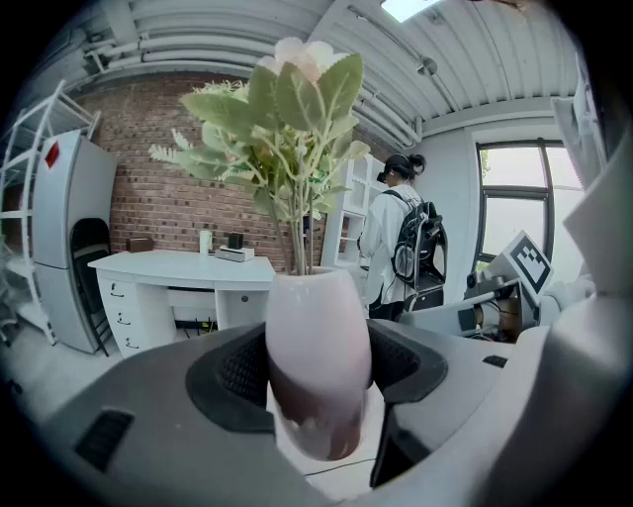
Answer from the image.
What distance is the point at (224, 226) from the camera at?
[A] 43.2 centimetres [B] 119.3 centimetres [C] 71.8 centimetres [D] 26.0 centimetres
B
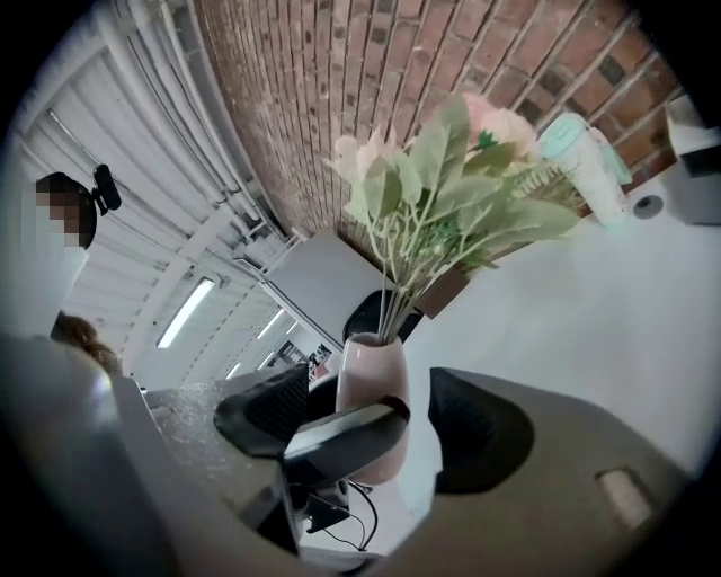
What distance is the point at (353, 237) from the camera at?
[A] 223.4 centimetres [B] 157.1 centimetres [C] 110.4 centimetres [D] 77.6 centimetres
C
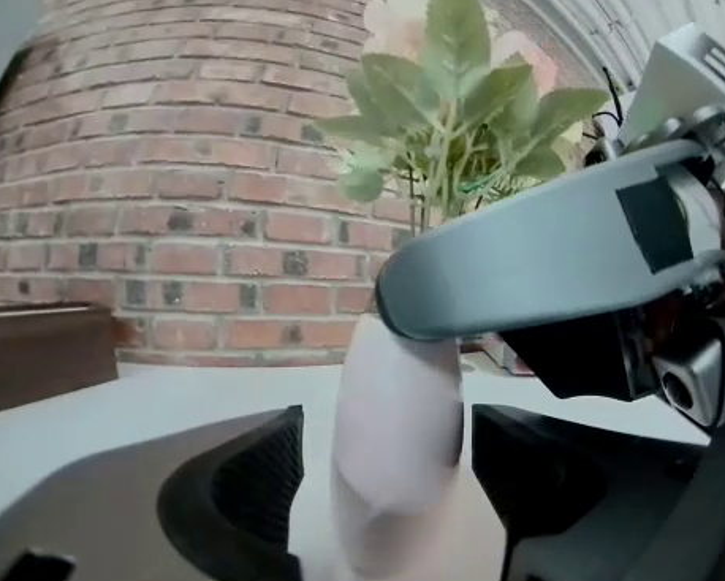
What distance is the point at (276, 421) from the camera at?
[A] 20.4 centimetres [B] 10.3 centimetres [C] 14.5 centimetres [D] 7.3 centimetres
D
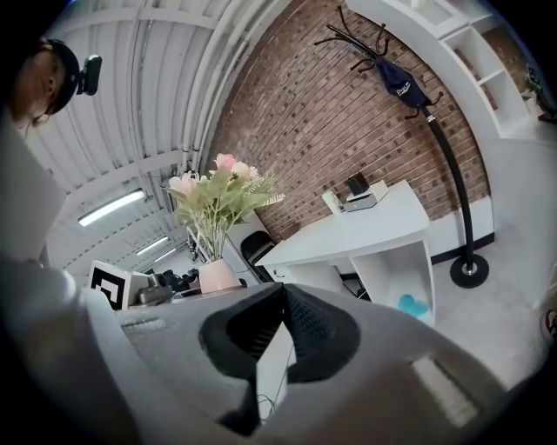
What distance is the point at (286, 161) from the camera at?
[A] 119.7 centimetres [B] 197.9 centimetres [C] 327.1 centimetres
A
